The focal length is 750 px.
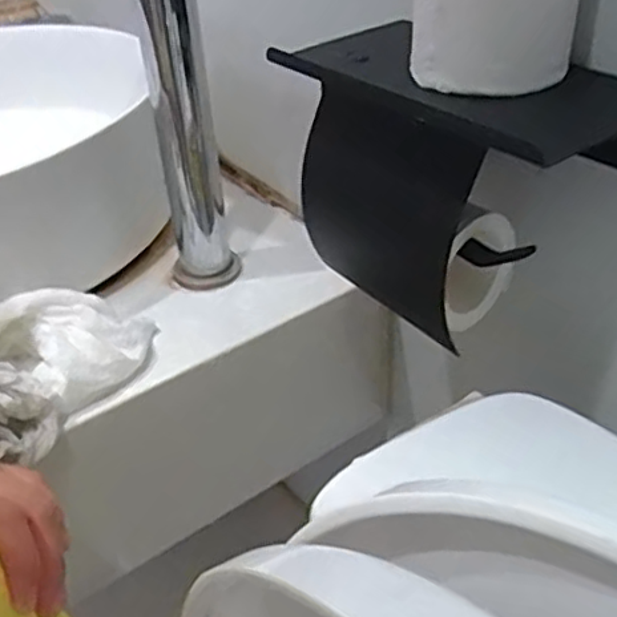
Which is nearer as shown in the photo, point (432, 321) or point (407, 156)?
point (407, 156)

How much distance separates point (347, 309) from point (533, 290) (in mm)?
122

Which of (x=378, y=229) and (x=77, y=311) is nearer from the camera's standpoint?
(x=378, y=229)

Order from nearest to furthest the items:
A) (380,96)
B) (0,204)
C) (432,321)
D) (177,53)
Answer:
(380,96), (432,321), (177,53), (0,204)

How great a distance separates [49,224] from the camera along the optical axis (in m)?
0.535

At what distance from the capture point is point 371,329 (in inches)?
21.11

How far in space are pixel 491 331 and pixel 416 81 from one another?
22.5cm

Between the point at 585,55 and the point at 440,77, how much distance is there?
2.91 inches

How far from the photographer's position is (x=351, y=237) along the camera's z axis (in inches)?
16.63

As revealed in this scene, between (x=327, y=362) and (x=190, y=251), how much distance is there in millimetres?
125

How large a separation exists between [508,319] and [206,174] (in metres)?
0.226

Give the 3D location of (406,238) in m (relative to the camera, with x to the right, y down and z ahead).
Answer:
(0.050, -0.036, 0.385)

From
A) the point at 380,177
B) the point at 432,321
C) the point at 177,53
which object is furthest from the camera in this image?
the point at 177,53

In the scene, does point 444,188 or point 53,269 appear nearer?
point 444,188

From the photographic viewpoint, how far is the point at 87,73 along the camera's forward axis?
2.180 feet

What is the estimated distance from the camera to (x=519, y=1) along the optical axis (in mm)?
294

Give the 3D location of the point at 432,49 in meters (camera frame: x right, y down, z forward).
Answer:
(0.055, -0.115, 0.333)

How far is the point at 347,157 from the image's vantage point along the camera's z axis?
383 mm

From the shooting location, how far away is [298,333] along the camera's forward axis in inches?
20.33

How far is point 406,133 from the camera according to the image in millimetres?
330

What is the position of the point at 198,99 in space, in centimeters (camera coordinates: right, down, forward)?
(-7.0, -13.3, 47.3)

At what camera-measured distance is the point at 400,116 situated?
32.6 centimetres

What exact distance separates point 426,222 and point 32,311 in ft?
0.820
